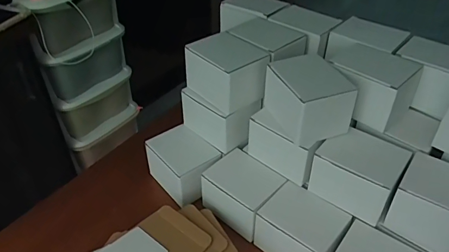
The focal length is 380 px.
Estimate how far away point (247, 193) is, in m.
0.611
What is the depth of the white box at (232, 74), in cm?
65.8
